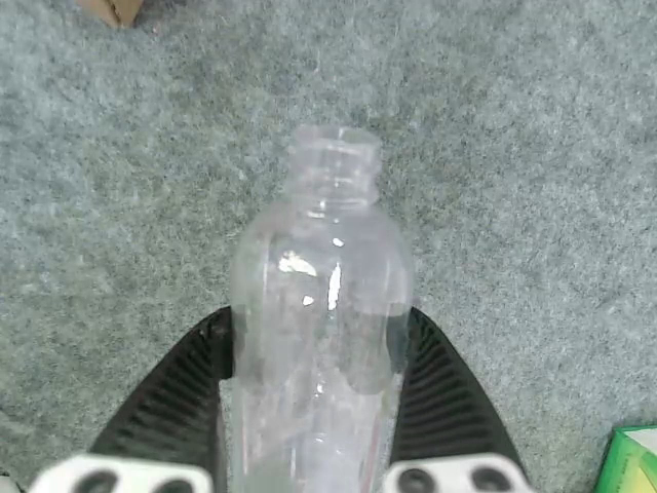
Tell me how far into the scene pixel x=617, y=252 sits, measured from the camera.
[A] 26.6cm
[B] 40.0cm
A
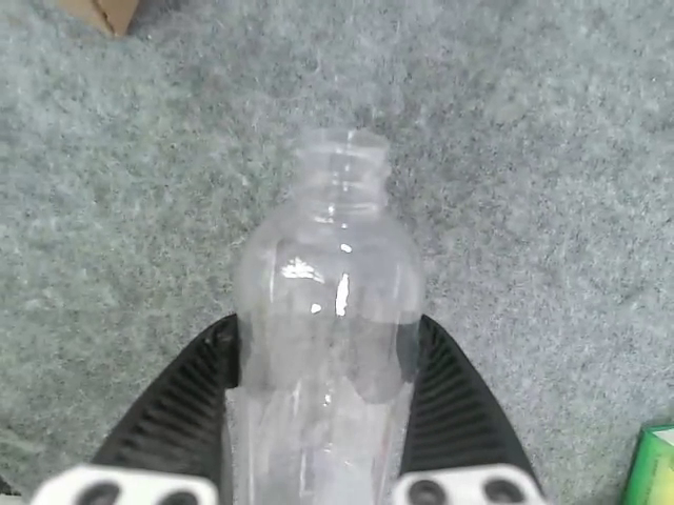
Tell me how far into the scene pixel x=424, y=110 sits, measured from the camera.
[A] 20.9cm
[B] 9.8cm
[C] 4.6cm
A
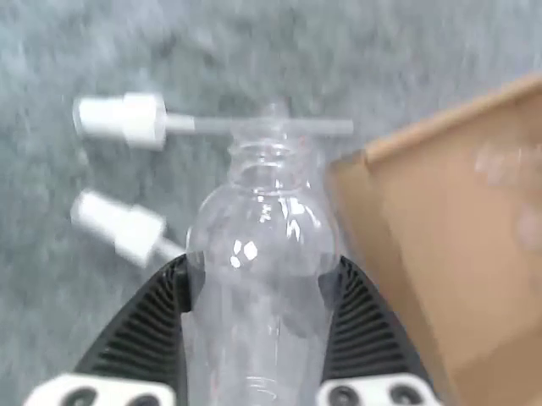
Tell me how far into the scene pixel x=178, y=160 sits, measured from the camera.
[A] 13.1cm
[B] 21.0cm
B
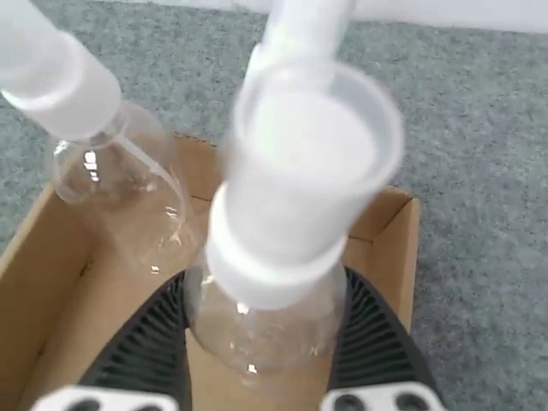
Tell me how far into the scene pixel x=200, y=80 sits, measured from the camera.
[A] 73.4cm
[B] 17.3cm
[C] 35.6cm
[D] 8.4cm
C
